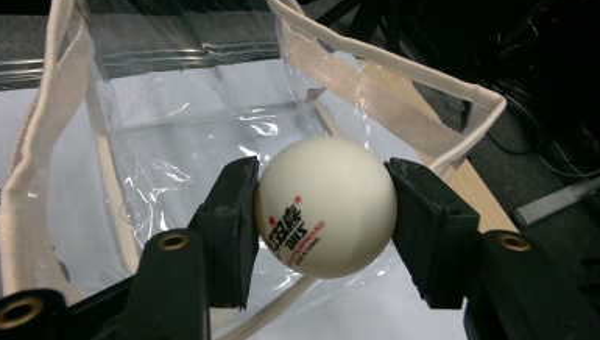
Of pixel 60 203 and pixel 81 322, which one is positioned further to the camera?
pixel 60 203

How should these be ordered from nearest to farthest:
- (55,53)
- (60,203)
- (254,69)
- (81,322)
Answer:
(81,322)
(55,53)
(60,203)
(254,69)

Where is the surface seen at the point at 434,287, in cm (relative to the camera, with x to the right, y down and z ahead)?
(2.9, 2.6, 7.5)

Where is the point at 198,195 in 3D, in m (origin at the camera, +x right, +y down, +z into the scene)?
(-0.097, 0.025, 0.323)

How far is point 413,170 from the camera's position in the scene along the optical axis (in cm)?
9.0

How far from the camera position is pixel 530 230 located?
127.7cm

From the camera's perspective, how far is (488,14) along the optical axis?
1290 mm

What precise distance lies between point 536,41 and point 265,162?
1.747 metres

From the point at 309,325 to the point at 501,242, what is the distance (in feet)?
0.848

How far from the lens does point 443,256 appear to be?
0.236ft

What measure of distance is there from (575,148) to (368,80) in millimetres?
1740

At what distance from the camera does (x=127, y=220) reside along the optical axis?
29.1cm

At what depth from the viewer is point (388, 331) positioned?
1.017ft

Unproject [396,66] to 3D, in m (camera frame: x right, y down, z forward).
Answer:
(0.057, -0.061, 0.199)

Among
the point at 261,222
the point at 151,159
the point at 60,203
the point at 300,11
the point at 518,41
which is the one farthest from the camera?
the point at 518,41

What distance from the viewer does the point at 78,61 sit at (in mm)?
178

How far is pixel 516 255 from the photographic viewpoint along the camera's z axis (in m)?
0.063

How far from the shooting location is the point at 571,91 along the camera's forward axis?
1325mm

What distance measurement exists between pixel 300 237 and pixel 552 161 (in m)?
1.795

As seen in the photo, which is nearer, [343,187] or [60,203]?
[343,187]

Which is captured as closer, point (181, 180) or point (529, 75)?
point (181, 180)

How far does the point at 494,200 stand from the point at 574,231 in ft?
3.962

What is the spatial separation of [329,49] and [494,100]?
13.9 cm
